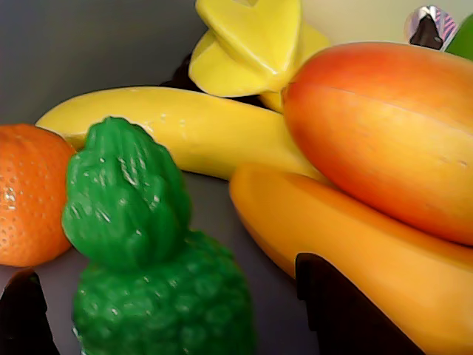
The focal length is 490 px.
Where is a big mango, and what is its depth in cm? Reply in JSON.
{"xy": [383, 134], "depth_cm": 12.7}
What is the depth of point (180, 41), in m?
0.281
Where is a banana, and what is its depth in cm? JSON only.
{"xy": [177, 129], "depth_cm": 19.4}
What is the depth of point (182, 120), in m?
0.195
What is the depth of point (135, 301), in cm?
9.2
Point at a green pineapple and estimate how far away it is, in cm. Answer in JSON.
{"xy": [148, 274], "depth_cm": 9.4}
